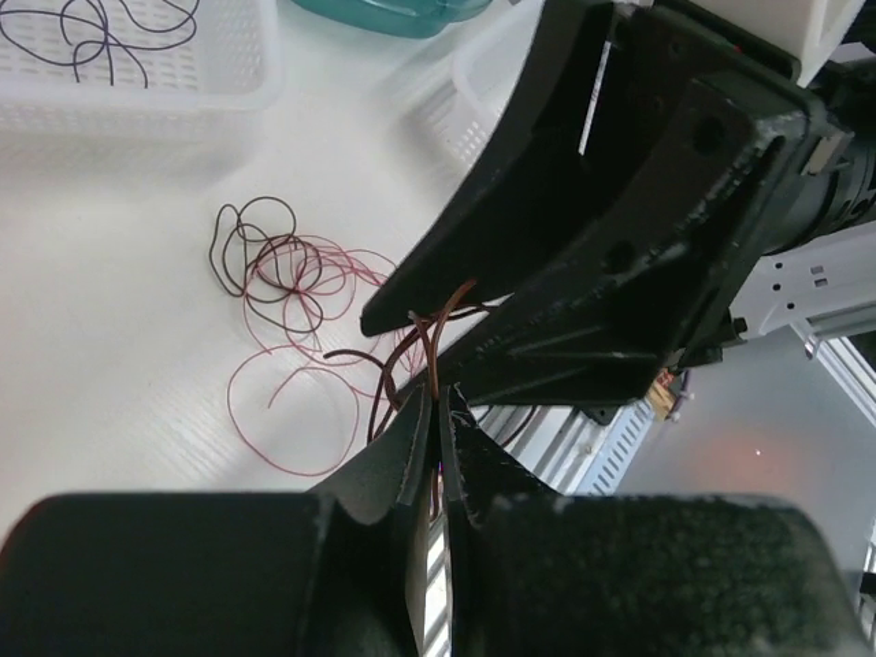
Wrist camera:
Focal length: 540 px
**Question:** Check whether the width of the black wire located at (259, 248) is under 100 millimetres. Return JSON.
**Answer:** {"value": true}

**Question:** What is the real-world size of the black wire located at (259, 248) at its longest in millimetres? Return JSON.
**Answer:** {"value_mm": 126}

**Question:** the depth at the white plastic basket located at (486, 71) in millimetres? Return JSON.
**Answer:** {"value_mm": 528}

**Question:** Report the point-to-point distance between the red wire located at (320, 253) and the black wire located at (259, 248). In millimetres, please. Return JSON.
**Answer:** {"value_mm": 52}

